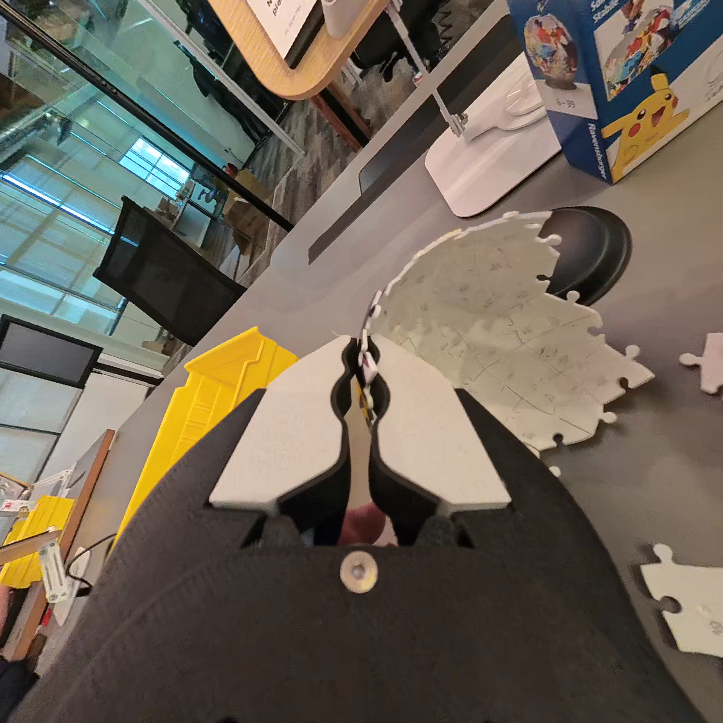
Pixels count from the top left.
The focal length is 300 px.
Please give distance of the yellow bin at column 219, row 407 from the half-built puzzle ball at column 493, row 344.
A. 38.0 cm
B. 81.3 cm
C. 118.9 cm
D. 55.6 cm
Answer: A
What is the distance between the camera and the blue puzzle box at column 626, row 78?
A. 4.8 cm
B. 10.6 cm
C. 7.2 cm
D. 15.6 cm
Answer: D
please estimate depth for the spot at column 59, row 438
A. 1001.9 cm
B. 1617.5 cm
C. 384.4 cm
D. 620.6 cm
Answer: C
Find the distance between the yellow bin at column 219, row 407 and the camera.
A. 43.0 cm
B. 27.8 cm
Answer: A
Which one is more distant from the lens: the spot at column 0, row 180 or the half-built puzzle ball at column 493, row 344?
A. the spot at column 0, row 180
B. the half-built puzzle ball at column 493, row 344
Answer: A
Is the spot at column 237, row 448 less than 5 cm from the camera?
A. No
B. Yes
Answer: A
